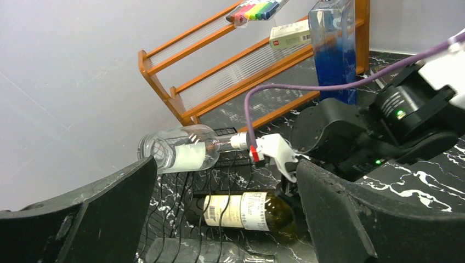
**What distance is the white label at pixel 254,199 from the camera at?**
It's roughly 16.8 inches from the lens.

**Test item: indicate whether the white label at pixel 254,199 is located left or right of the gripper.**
That's right.

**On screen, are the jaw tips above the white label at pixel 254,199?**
Yes.

